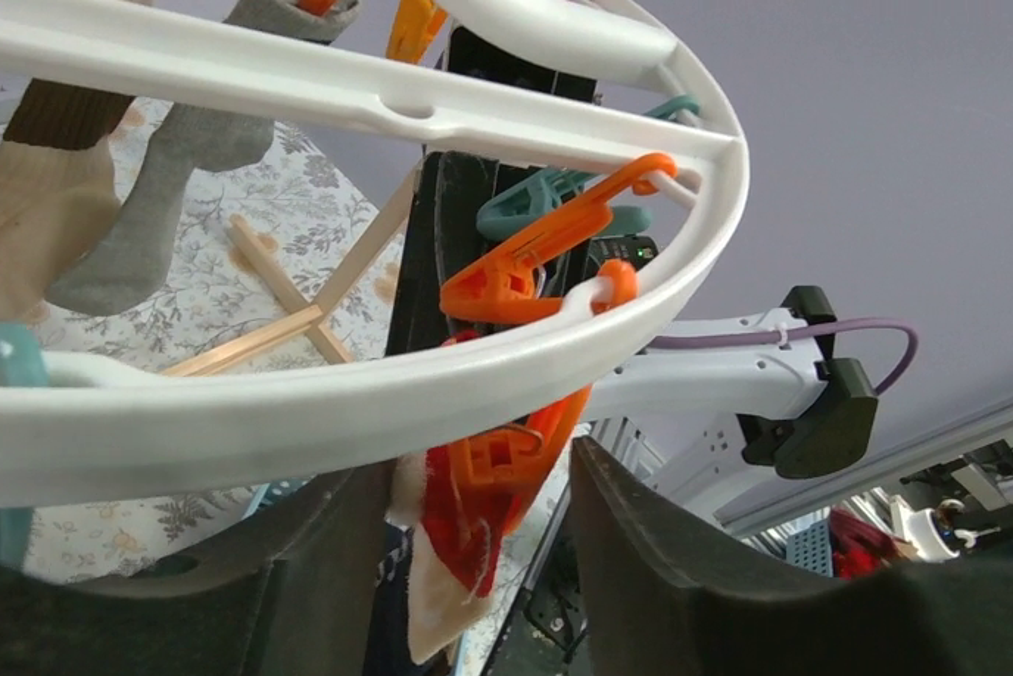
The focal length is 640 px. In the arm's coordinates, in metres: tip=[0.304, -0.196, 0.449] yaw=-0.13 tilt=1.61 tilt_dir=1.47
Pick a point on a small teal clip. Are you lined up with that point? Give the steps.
Small teal clip: at (552, 184)
Where the gripper would land if lowered straight down: below the picture
Offset right in the picture ≈ 0.017 m
Offset up in the picture ≈ 0.103 m
Picture right, in the arm's axes = (cos(yaw), sin(yaw)) = (cos(-0.13), sin(-0.13)) = (0.992, -0.130)
Picture up, in the arm's axes = (-sin(yaw), cos(yaw)) = (0.130, 0.992)
Move = offset right × picture right + offset up × picture up = 0.017 × (0.992, -0.130) + 0.103 × (0.130, 0.992) = (0.030, 0.100) m
Goal = tip + move = (0.304, -0.196) + (0.030, 0.100) = (0.334, -0.096) m
Distance to move = √(0.030² + 0.100²) = 0.104 m
Lined up (within 0.02 m)? 0.104 ≥ 0.02, so no
